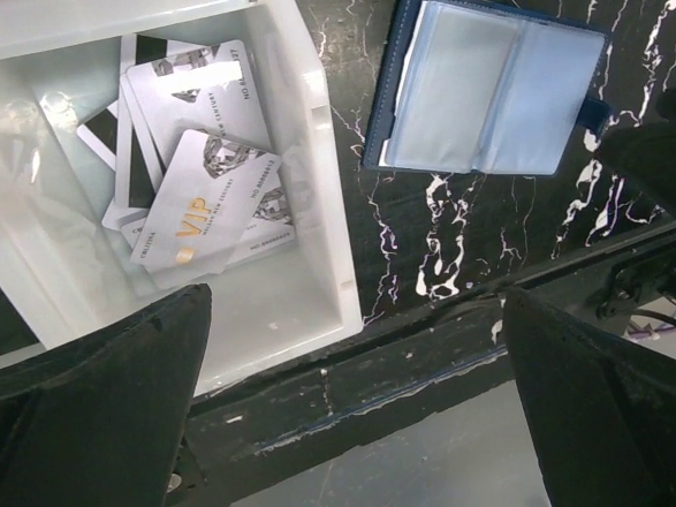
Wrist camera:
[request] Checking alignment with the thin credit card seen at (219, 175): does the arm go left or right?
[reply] For the thin credit card seen at (219, 175), it's left.
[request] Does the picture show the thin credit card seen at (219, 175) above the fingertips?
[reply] Yes.
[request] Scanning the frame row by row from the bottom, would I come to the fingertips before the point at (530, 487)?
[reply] No.
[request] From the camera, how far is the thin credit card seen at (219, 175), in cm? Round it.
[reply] Estimated at 25 centimetres.
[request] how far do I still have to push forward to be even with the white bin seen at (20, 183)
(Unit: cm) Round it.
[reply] That'd be 4 centimetres.
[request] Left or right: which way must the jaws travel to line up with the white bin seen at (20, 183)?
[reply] Easy: left.
